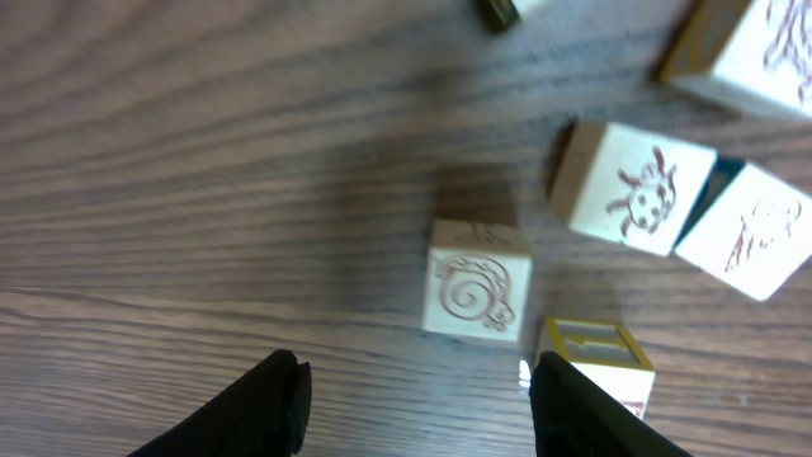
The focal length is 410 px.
the snail cube at (480,258) L-R distance from jaws: 2.2 cm right
fingertip plane to the snail cube at (480,258): 3.5 cm
